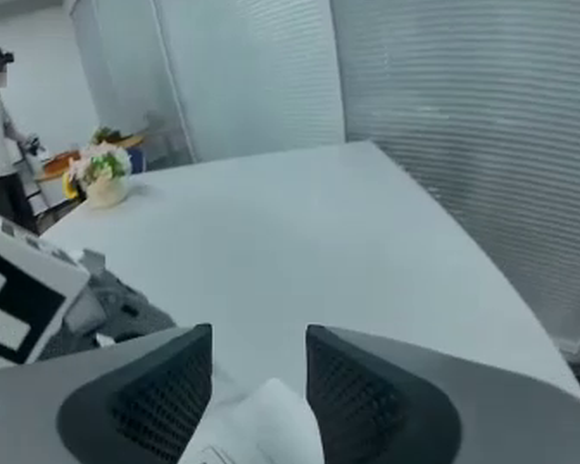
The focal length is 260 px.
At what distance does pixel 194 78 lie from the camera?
4.281 feet

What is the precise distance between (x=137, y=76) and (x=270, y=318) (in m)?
2.29

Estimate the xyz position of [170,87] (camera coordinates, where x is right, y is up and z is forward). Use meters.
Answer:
(-0.799, 0.980, 1.488)

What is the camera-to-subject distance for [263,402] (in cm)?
22.0

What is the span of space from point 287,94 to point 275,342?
100.9cm

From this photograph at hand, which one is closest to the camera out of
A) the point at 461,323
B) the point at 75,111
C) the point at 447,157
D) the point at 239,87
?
the point at 461,323

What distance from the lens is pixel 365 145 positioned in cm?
84.6

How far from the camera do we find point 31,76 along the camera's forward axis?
2.06 meters

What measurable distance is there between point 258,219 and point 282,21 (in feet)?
2.79

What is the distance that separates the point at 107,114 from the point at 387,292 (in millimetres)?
3583

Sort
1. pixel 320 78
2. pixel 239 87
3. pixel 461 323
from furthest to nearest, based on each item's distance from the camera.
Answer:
pixel 239 87 > pixel 320 78 > pixel 461 323

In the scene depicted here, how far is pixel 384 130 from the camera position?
86.3 centimetres

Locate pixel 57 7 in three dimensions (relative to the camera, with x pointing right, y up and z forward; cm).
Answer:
(-303.3, 297.1, 191.6)

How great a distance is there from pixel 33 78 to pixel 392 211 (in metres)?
4.28

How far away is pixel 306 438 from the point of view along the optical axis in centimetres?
18.8

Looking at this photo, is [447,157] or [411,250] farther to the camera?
[447,157]

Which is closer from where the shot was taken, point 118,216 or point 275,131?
point 118,216

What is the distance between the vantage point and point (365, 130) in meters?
0.91

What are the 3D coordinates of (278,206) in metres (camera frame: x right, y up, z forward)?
(-0.023, 0.055, 0.550)

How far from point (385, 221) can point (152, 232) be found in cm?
47.5

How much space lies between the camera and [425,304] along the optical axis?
11.72 inches

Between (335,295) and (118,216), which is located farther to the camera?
(118,216)

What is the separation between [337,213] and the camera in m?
0.50
